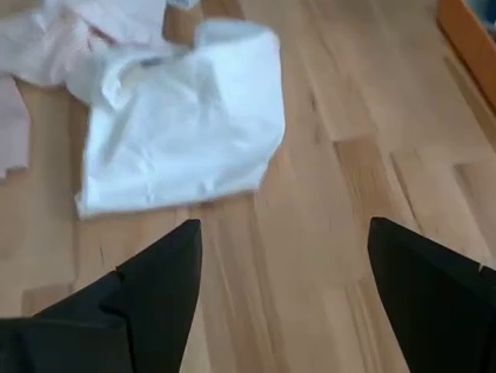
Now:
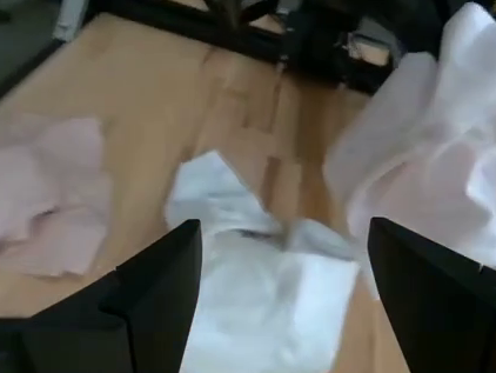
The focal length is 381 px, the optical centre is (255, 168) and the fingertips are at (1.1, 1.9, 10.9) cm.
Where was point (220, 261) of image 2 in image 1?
[137, 97]
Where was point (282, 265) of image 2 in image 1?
[193, 70]
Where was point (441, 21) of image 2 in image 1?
out of view
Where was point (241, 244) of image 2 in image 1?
[148, 73]
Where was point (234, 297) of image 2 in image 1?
[162, 121]
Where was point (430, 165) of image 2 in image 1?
out of view
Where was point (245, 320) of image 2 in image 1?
[182, 135]
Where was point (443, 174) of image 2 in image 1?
out of view
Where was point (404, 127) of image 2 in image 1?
out of view
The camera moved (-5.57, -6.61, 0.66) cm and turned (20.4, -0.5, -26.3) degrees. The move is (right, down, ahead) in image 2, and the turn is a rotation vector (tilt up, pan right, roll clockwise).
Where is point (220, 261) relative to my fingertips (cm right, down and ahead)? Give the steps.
Match in image 1: (137, 97)
Lens distortion: small
Without the rotation = (137, 97) rotated by (-20.4, 0.5, 26.3) degrees = (156, 186)
Shift in y = 186 - 261 = -75 px
Pixels from centre = 186 - 168 = 18 px
Depth = (focal length × move down - pixels from centre × move ahead) / shift = (381 × (-6.61) - 18 × 0.66) / (-75) = (-2518.41 - 11.88) / (-75) = -2530.29 / (-75) = 33.7 cm
Right of the camera = (x - centre x) × depth / focal length = (220 - 255) × 33.7 / 381 = -3.1 cm
Down from the camera = (y - centre y) × depth / focal length = (261 - 168) × 33.7 / 381 = 8.2 cm
From the fingertips = (right, down, depth) - fingertips = (-3.1, 8.2, 33.7) - (1.1, 1.9, 10.9) = (-4.2, 6.3, 22.8) cm
Between the fingers? no
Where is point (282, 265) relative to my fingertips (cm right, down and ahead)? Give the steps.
Match in image 1: (193, 70)
Lens distortion: small
Without the rotation = (193, 70) rotated by (-20.4, 0.5, 26.3) degrees = (216, 187)
Shift in y = 187 - 265 = -78 px
Pixels from centre = 187 - 168 = 19 px
Depth = (focal length × move down - pixels from centre × move ahead) / shift = (381 × (-6.61) - 19 × 0.66) / (-78) = (-2518.41 - 12.54) / (-78) = -2530.95 / (-78) = 32.4 cm
Right of the camera = (x - centre x) × depth / focal length = (282 - 255) × 32.4 / 381 = 2.3 cm
Down from the camera = (y - centre y) × depth / focal length = (265 - 168) × 32.4 / 381 = 8.2 cm
From the fingertips = (right, down, depth) - fingertips = (2.3, 8.2, 32.4) - (1.1, 1.9, 10.9) = (1.2, 6.3, 21.5) cm
Between the fingers? no
